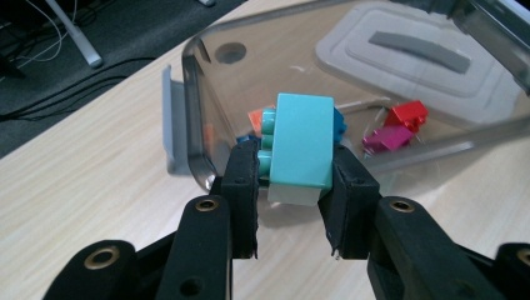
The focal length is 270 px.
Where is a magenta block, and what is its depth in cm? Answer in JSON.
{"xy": [384, 136], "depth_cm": 26.4}
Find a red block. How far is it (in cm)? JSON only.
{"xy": [405, 115], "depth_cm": 27.4}
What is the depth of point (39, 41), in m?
1.614
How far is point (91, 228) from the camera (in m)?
0.282
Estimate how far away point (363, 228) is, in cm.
7.7
